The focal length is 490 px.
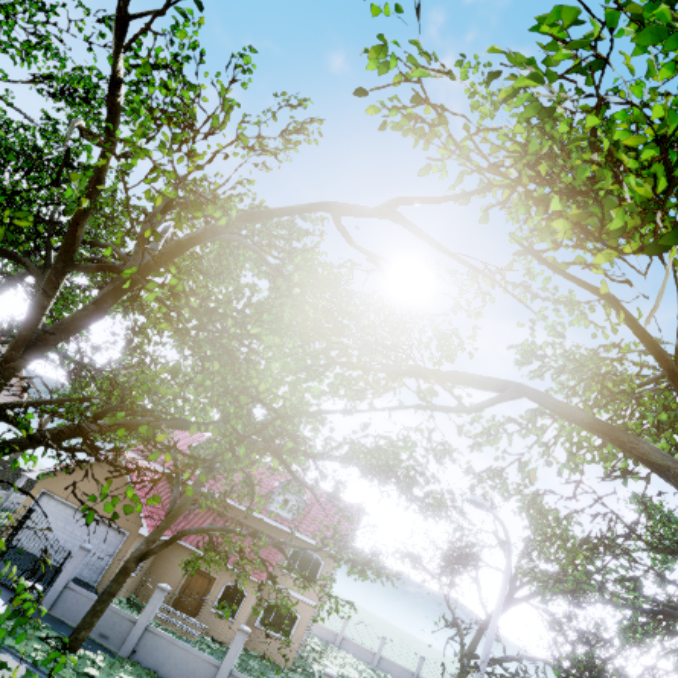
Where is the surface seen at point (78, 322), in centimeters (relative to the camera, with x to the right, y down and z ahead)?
(-469, -35, 959)

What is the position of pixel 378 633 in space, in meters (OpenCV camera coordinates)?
(6.57, 44.46, 75.82)

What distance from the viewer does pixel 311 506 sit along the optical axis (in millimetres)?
33823

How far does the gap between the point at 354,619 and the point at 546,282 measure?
8445 centimetres

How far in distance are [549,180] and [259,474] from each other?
114 ft

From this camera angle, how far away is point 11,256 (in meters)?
10.0

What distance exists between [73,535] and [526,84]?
2925cm

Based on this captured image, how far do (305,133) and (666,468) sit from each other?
1101 cm

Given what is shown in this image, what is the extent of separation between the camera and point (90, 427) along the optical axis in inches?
368

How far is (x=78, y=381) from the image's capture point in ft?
42.3

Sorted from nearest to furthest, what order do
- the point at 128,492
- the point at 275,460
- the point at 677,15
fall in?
the point at 677,15 < the point at 128,492 < the point at 275,460

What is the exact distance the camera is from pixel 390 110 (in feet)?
13.7

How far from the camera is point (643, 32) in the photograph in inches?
73.0

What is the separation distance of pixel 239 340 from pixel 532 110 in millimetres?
6491

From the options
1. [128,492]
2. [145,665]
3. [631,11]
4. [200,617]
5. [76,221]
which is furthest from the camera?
[200,617]

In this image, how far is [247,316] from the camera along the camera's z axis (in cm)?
853

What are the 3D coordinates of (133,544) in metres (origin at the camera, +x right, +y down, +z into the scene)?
(-9.79, 9.94, 25.64)

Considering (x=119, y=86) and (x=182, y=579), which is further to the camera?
(x=182, y=579)

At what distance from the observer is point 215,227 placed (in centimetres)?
884

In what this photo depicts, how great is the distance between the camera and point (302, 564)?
30274mm

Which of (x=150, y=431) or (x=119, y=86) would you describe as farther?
(x=119, y=86)

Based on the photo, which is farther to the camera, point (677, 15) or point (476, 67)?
point (476, 67)

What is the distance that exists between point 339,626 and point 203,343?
62181 mm
